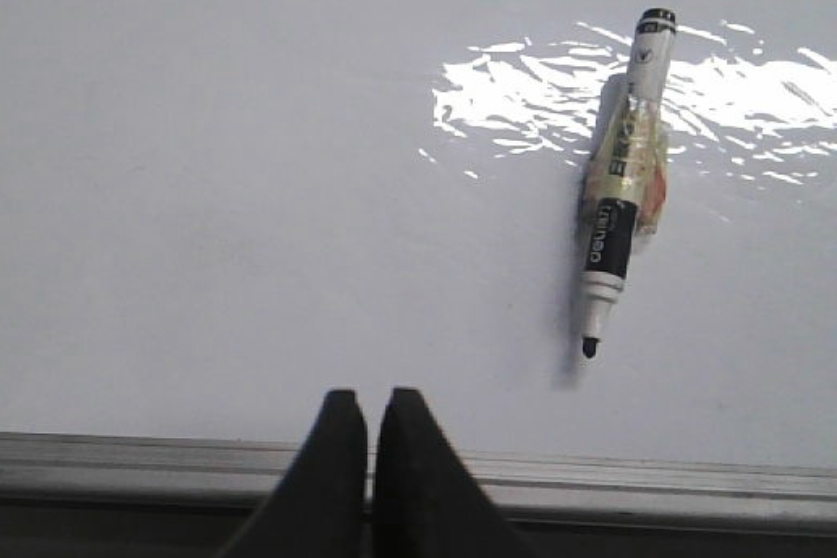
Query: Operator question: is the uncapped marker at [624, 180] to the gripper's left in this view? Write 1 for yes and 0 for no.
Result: 0
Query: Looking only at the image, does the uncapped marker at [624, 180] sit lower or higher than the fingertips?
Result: In the image, the uncapped marker at [624, 180] appears higher than the fingertips.
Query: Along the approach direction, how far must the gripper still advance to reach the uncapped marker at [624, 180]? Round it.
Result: About 0.18 metres along the axis.
